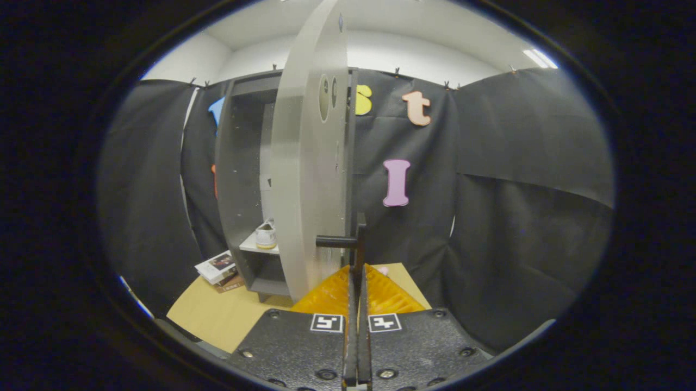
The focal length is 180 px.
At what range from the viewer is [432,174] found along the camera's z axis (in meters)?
1.035

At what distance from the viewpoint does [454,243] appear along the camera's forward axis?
3.515ft

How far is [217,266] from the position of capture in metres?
0.599

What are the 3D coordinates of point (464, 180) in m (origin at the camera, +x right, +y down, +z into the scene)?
(0.710, -0.165, 0.966)

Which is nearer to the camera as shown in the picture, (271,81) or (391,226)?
(271,81)

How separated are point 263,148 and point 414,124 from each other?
851 mm

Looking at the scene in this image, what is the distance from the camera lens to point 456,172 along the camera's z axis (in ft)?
3.366

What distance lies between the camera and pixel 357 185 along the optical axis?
98.1cm

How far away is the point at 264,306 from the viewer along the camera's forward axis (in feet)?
1.804

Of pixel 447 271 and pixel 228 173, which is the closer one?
pixel 228 173

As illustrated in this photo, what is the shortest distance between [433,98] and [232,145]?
118.3cm

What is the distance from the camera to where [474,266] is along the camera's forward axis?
0.851m

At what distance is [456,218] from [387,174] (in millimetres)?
597

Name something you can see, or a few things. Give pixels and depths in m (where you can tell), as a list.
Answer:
- light shelf [252,246]: 0.505 m
- tan table [217,317]

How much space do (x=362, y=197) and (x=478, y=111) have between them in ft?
3.164

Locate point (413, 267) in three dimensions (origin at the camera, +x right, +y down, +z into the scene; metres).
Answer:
(0.462, 0.567, 1.221)

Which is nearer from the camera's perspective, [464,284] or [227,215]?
[227,215]

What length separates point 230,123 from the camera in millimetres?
404
